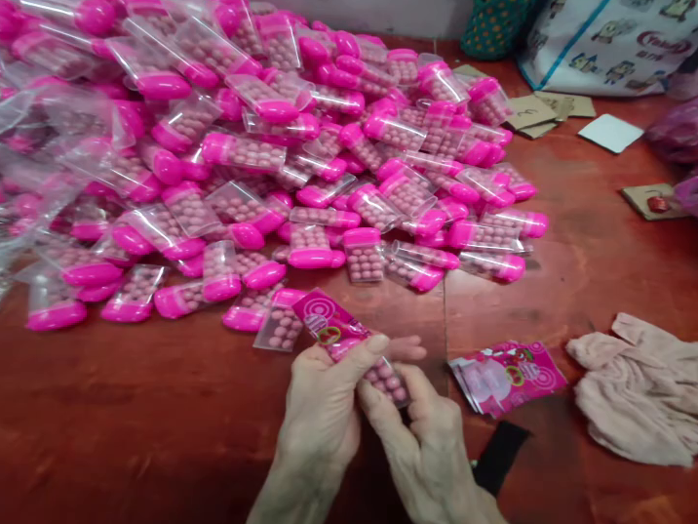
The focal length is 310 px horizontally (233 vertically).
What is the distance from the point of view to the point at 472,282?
321mm

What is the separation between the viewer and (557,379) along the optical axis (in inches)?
10.57

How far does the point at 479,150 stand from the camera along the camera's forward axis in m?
0.343

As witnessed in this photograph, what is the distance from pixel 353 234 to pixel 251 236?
9.8 cm

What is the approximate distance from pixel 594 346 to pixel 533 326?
0.054m

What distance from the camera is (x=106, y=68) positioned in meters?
0.289

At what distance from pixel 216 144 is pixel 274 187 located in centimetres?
8.5

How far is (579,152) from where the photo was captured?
1.295 ft

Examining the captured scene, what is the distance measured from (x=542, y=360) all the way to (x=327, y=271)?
23.2 centimetres

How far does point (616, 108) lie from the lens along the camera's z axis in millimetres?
429

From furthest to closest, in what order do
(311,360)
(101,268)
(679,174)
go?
1. (679,174)
2. (101,268)
3. (311,360)

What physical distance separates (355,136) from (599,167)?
1.153ft

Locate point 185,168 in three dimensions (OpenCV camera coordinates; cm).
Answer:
(-14.8, -11.4, 28.7)

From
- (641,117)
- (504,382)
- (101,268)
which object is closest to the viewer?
(504,382)

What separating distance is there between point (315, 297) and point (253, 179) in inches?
8.03

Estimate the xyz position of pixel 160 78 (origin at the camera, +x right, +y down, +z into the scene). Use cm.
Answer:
(-16.1, -21.0, 26.4)

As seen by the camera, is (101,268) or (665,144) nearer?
(101,268)

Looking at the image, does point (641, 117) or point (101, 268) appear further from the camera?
point (641, 117)

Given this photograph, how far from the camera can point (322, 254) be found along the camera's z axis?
29.0 centimetres

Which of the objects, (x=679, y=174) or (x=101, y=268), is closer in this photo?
(x=101, y=268)

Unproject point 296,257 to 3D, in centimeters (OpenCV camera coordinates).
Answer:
(-4.7, -0.7, 28.2)

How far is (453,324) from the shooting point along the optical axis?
0.992 ft

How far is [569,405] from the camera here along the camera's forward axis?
0.275 m
